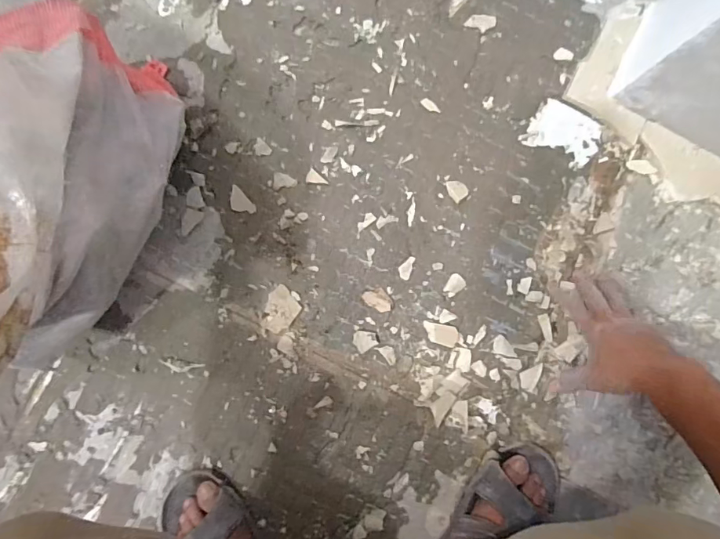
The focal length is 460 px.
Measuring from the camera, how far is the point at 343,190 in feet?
2.073

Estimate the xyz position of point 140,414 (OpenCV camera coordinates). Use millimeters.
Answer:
(-290, 193, 606)

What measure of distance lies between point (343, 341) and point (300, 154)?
0.264m

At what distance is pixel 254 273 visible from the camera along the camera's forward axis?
0.618 metres

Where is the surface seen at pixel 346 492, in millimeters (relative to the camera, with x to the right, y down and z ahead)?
(-18, 297, 609)

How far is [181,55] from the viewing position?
63.4cm

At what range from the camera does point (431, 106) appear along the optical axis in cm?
64.1

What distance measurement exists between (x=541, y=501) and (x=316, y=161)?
0.539 m

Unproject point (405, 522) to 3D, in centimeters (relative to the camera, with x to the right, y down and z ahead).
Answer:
(6.0, 33.7, 61.0)

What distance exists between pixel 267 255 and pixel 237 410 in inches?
8.27

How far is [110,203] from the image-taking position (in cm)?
45.1

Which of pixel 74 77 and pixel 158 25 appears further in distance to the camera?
pixel 158 25

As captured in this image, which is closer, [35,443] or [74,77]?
[74,77]

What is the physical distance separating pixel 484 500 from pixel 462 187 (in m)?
0.411

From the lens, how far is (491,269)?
0.634m

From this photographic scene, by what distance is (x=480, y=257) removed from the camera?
634 millimetres

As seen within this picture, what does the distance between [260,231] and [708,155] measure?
628 mm

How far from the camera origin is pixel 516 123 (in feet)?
2.132

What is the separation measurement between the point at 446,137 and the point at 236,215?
1.018 ft

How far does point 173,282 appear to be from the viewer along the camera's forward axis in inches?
24.18
